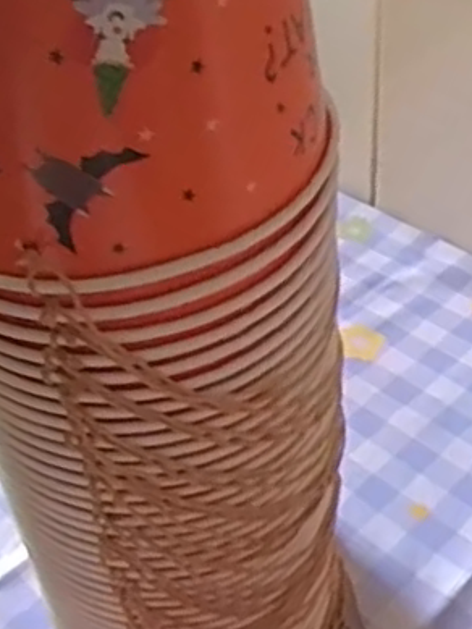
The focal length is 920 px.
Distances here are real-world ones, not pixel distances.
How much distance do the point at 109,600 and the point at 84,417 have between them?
12.9 cm

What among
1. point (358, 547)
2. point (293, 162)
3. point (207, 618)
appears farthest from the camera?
point (358, 547)

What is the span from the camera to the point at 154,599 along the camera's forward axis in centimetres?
40.9

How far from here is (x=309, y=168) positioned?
1.029 ft

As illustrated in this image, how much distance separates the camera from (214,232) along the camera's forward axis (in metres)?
0.292

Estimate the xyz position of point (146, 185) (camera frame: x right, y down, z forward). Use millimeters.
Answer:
(-27, -39, 273)

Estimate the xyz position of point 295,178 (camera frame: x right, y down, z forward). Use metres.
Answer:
(0.020, -0.045, 0.307)

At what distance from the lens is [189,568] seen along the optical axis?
1.302 ft

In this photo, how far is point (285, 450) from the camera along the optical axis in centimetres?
37.7

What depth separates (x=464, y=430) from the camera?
2.045 ft

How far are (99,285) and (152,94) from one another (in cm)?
6.3

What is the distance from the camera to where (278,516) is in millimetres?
403

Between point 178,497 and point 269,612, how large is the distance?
114 mm

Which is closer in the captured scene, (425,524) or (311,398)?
(311,398)

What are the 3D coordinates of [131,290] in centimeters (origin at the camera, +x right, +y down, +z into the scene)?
(-3.3, -0.8, 28.9)

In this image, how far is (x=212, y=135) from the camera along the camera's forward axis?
27.6 cm

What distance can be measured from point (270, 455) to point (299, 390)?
3.0 centimetres

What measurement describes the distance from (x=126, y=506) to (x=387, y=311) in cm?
40.3

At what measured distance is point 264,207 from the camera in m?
0.299

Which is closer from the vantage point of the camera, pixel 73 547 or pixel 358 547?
pixel 73 547

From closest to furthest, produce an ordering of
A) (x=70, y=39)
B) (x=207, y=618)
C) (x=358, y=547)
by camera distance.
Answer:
(x=70, y=39), (x=207, y=618), (x=358, y=547)

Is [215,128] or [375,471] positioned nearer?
[215,128]

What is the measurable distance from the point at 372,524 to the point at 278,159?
13.45 inches
